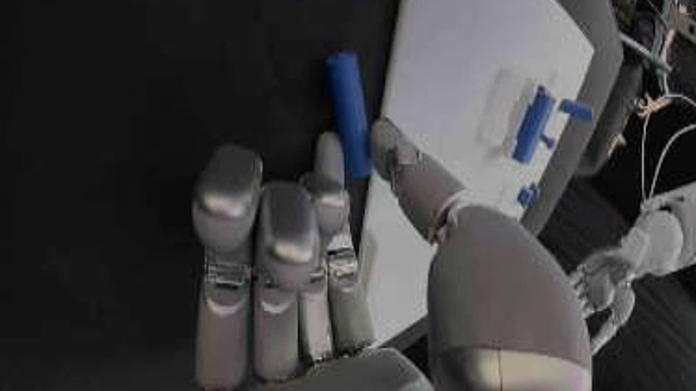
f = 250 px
> How wide should I open the fingers to get around the small blue cylinder (centimeters)?
1.6 cm
> What's the depth of the small blue cylinder in this frame?
A: 11.7 cm
B: 6.3 cm
A: 11.7 cm
